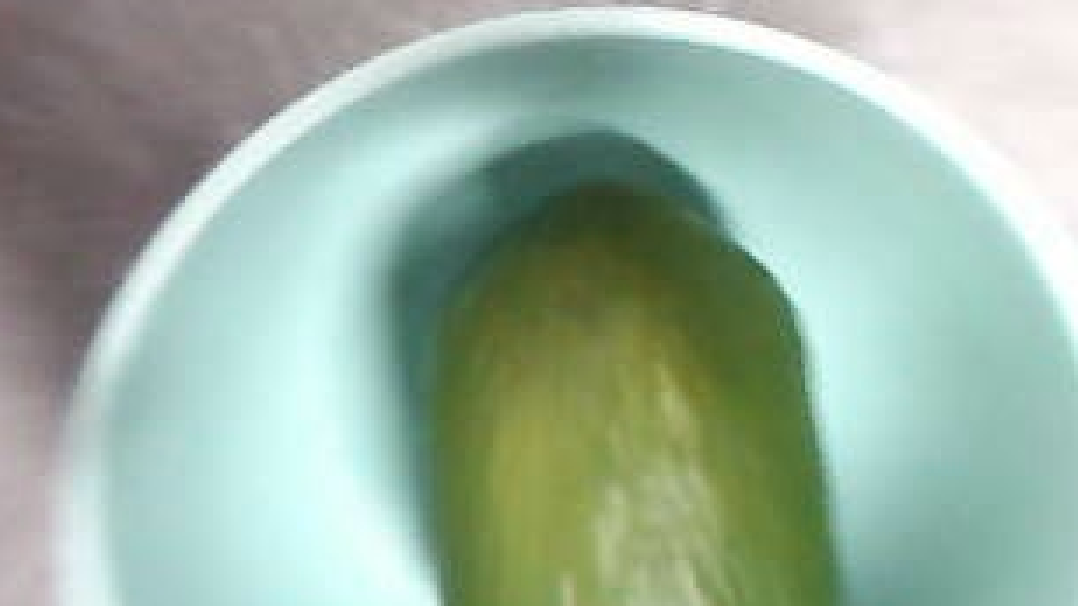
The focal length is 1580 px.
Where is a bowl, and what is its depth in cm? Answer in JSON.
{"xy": [204, 572], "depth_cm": 19.6}
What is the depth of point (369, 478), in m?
0.22
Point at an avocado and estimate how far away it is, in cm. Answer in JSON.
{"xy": [635, 509], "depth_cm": 18.4}
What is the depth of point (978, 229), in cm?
18.2
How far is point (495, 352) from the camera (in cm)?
18.6
